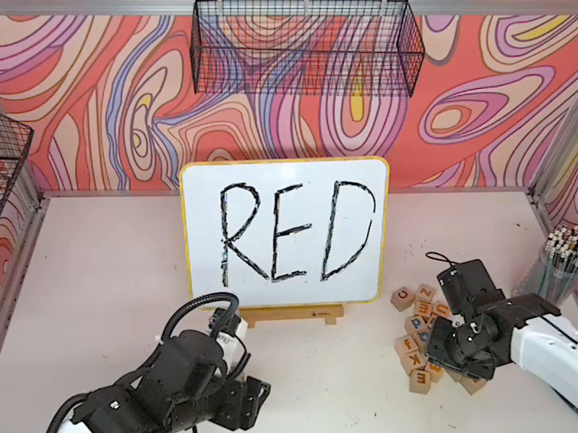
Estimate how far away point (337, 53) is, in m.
1.016
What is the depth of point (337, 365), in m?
0.957
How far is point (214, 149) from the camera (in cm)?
118.1
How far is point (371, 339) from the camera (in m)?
0.968
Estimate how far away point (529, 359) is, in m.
0.585
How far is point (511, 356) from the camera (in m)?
0.614
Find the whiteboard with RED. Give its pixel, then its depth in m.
(259, 233), 0.914 m
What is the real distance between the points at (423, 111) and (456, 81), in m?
0.090
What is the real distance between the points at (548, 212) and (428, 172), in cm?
29.9
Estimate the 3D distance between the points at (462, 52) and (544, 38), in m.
0.149
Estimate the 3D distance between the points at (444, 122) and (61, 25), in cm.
78.5
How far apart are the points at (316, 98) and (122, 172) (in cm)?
47.4
